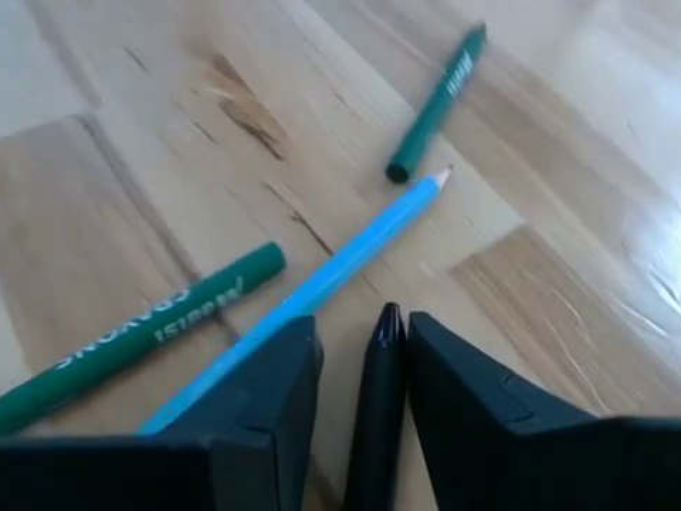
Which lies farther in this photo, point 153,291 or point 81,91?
point 81,91

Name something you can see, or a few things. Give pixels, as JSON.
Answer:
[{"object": "dark pen", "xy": [378, 405]}]

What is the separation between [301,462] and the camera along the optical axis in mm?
80

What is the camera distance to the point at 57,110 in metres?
0.120

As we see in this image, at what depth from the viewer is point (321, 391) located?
9.8 cm

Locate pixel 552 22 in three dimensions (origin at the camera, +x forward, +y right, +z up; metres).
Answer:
(0.156, 0.070, 0.078)

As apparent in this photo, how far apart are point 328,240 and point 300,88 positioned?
0.051 metres

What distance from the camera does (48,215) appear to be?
10.5cm

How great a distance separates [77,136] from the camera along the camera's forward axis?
0.382 ft

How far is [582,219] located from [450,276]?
0.040 metres

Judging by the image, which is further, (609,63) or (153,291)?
(609,63)

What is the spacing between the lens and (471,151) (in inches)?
5.08

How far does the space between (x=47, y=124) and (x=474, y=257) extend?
0.382 feet

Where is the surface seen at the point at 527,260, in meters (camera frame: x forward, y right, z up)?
(0.116, 0.046, -0.001)

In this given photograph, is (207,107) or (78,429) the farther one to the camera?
(207,107)

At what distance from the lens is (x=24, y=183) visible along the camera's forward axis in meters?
0.108

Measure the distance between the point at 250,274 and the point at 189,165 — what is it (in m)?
0.037

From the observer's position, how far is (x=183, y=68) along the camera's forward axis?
0.133m
